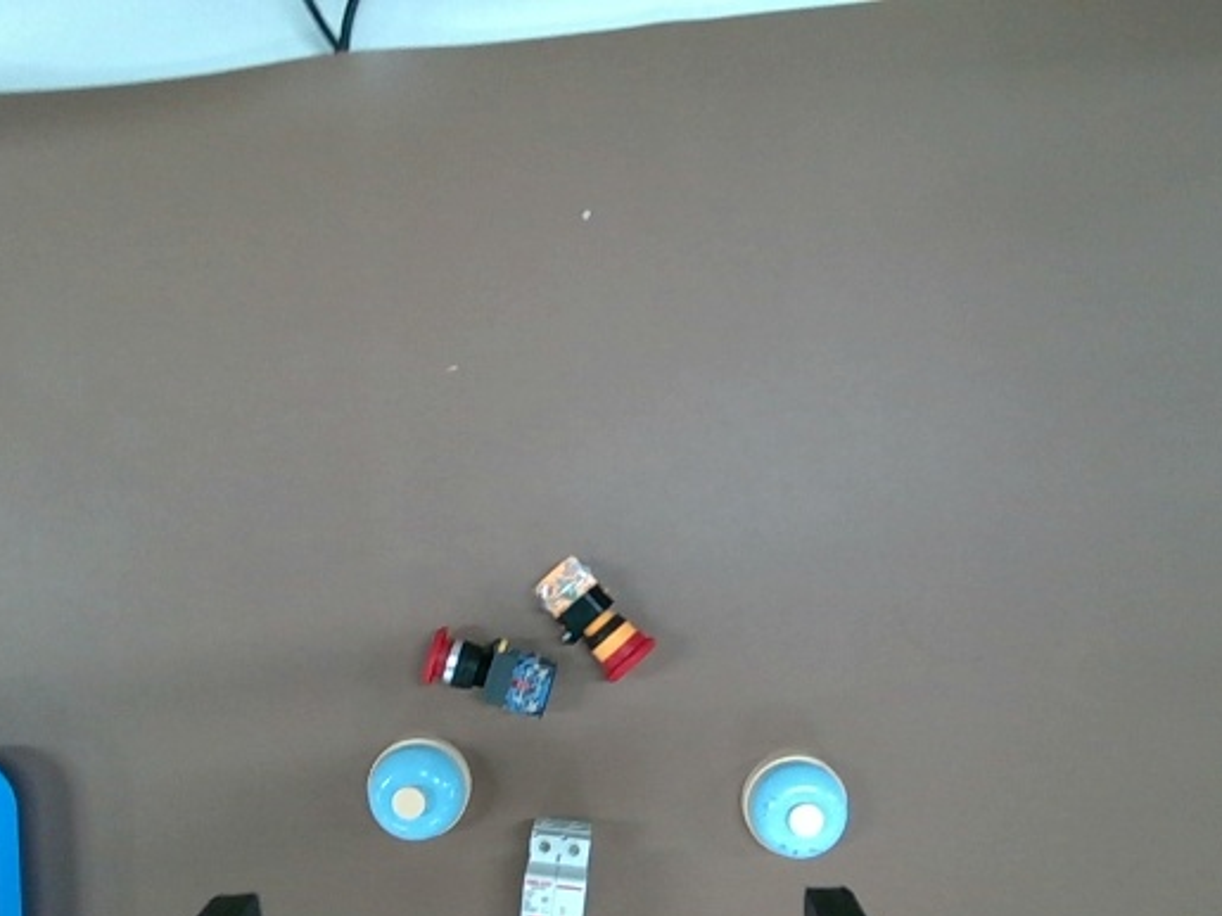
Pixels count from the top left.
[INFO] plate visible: no
[INFO] orange-and-black switch pixel: (x=589, y=615)
[INFO] red-capped push button visible: yes
